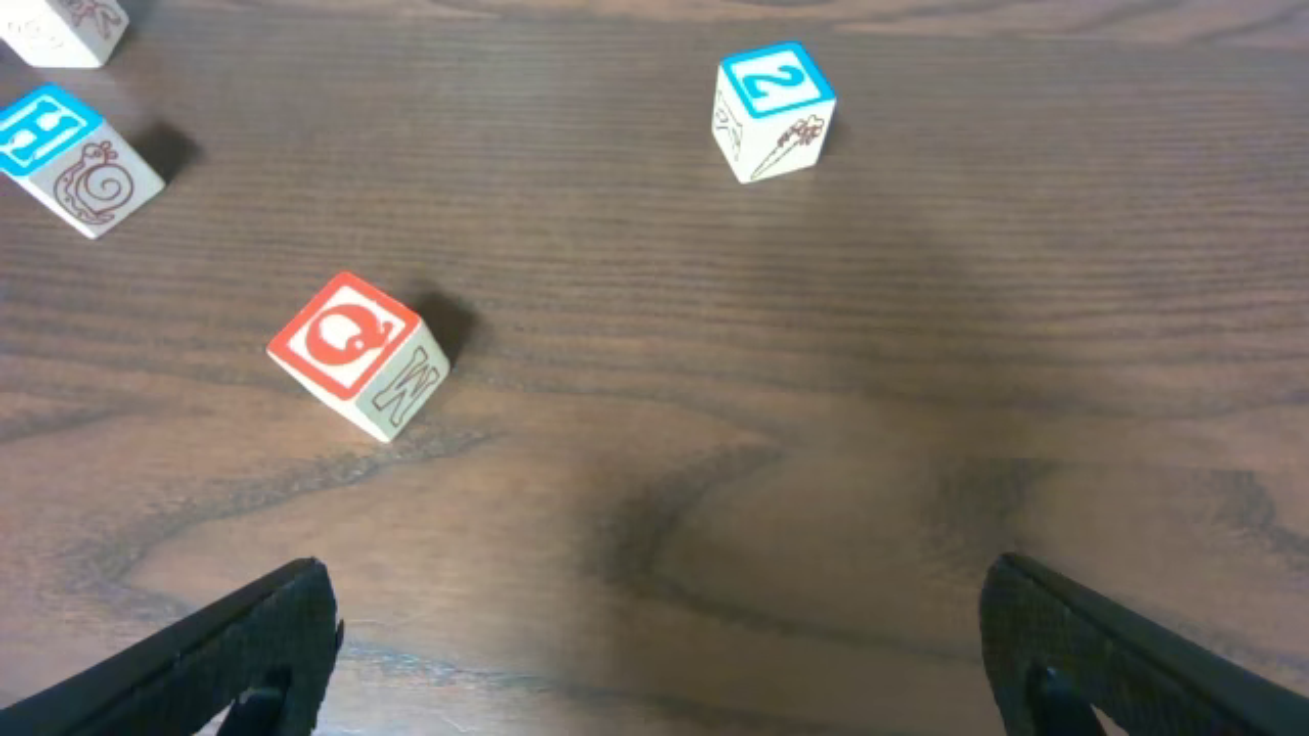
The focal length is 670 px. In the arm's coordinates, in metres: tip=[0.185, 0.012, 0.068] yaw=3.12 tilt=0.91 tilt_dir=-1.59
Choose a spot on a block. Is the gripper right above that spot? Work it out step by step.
Block: pixel (774, 99)
Where the gripper would land: (650, 654)
Error right in the picture ≈ 0.038 m
Error up in the picture ≈ 0.158 m
Picture right, in the arm's axes = (cos(yaw), sin(yaw)) = (cos(3.12), sin(3.12)) = (-1.000, 0.022)
Picture up, in the arm's axes = (-sin(yaw), cos(yaw)) = (-0.022, -1.000)
Move = error right * picture right + error up * picture up = 0.038 * (-1.000, 0.022) + 0.158 * (-0.022, -1.000) = (-0.041, -0.157) m
Goal = tip + move = (0.185, 0.012) + (-0.041, -0.157) = (0.144, -0.145) m
Distance to move = sqrt((-0.041)^2 + (-0.157)^2) = 0.162 m
Lined up (within 0.02 m)? 0.162 >= 0.02, so no
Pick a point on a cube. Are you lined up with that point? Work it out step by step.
Cube: pixel (70, 160)
Where the gripper would land: (650, 654)
Error right in the picture ≈ -0.181 m
Error up in the picture ≈ 0.136 m
Picture right, in the arm's axes = (cos(yaw), sin(yaw)) = (cos(3.12), sin(3.12)) = (-1.000, 0.022)
Picture up, in the arm's axes = (-sin(yaw), cos(yaw)) = (-0.022, -1.000)
Move = error right * picture right + error up * picture up = -0.181 * (-1.000, 0.022) + 0.136 * (-0.022, -1.000) = (0.178, -0.140) m
Goal = tip + move = (0.185, 0.012) + (0.178, -0.140) = (0.363, -0.128) m
Distance to move = sqrt(0.178^2 + (-0.140)^2) = 0.226 m
Lined up (within 0.02 m)? 0.226 >= 0.02, so no
